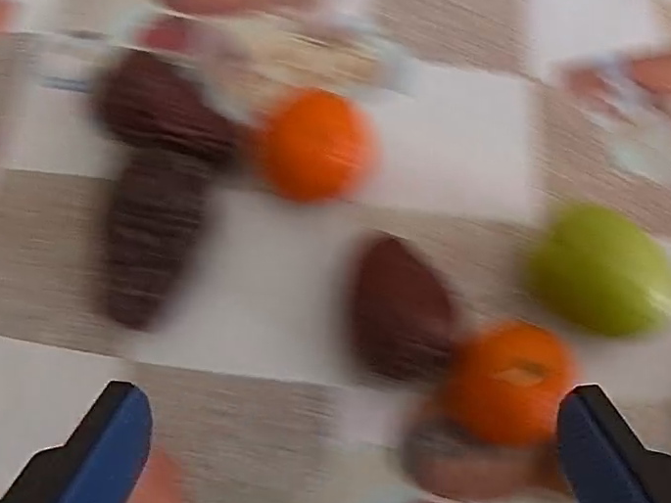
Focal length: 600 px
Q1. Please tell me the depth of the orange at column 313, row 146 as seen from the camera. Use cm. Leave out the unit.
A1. 17.1

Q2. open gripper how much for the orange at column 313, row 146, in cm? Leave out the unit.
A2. 3.5

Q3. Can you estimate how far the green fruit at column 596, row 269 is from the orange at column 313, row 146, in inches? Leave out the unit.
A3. 3.5

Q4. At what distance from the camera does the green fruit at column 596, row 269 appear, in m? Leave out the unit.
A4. 0.160

